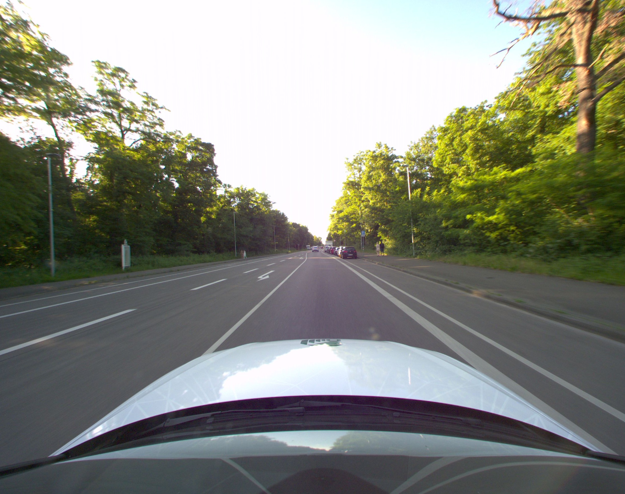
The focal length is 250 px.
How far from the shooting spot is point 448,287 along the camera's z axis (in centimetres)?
891

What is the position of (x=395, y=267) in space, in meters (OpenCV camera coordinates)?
(5.38, 1.32, 15.77)

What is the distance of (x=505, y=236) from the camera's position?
46.0 ft

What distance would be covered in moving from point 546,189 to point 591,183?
1468mm

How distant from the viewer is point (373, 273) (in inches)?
518

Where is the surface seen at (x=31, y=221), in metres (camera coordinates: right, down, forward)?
(-16.36, -1.45, 14.67)

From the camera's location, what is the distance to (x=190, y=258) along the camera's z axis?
33125 mm

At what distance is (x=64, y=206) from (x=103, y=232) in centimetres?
400

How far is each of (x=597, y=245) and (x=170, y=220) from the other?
136ft

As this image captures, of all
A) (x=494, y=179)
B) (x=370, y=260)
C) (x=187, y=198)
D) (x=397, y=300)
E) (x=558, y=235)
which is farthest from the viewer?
(x=187, y=198)

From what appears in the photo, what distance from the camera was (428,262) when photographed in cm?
1694

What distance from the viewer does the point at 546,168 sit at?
36.8ft

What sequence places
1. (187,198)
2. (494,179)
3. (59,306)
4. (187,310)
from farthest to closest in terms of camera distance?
(187,198) → (494,179) → (59,306) → (187,310)

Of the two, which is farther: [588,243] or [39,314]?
[588,243]

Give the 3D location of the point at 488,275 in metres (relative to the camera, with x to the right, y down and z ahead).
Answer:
(7.09, 1.13, 9.74)

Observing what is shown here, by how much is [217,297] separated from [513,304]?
8.14 metres

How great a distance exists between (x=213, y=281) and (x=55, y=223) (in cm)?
1930

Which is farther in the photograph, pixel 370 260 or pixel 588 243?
pixel 370 260

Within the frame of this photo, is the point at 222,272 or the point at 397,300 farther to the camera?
the point at 222,272

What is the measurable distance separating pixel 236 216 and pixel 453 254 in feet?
135

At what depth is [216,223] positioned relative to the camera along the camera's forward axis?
45.3 metres

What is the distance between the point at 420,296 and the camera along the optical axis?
723 centimetres

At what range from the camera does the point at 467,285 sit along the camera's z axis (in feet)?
26.8
